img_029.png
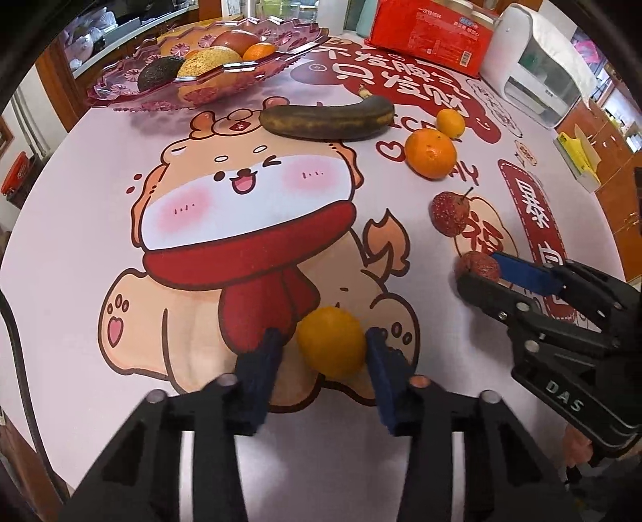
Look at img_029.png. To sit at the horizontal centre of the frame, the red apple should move left.
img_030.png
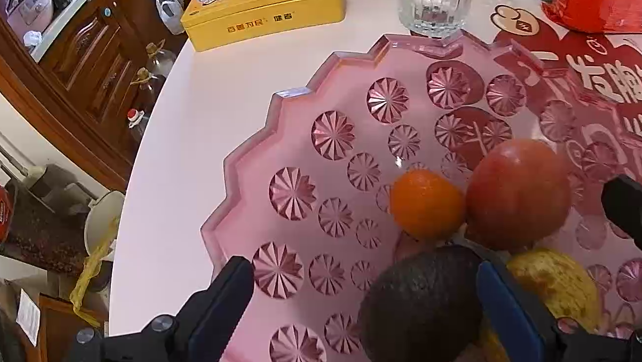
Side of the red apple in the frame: right.
